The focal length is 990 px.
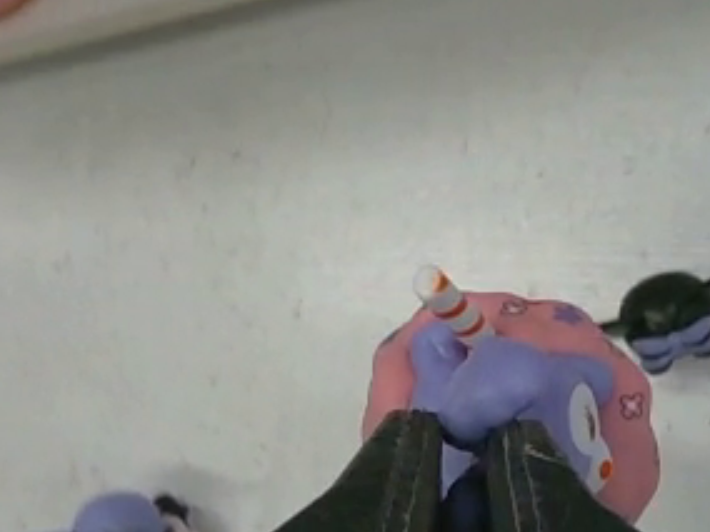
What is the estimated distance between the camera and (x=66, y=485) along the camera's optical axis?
473mm

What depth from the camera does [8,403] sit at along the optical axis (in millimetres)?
492

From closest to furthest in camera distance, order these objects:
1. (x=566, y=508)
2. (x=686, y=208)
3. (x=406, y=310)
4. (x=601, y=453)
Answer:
(x=566, y=508) → (x=601, y=453) → (x=686, y=208) → (x=406, y=310)

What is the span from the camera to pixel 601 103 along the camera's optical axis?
1.326ft

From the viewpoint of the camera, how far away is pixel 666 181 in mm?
389

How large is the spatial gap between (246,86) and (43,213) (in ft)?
0.40

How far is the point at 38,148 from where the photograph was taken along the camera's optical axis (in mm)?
510

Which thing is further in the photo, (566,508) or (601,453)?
(601,453)

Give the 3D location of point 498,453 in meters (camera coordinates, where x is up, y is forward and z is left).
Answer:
(-0.022, 0.114, -0.017)

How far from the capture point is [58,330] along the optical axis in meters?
0.49

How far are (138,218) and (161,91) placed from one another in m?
0.06

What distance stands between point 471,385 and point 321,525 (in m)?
0.06

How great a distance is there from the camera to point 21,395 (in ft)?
1.61

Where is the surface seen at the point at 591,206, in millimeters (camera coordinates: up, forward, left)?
(25, 399, -98)

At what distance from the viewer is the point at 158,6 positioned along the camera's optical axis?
1.376 ft

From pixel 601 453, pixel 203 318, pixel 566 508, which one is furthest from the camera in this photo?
pixel 203 318

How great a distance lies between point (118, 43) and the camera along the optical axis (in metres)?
0.50

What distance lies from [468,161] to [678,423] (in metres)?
0.14

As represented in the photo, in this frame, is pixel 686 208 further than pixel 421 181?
No

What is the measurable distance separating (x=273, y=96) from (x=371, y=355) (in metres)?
0.13

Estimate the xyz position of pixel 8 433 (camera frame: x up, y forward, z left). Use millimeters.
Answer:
(-80, 490, 164)

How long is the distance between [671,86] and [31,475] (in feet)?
1.12

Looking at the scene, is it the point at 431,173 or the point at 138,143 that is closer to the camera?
the point at 431,173
